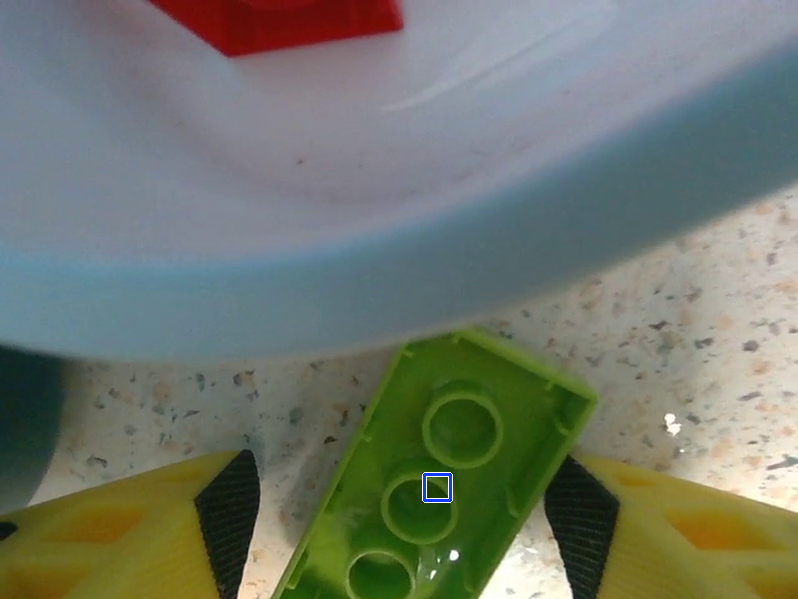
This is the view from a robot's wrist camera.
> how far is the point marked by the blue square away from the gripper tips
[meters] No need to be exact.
0.01
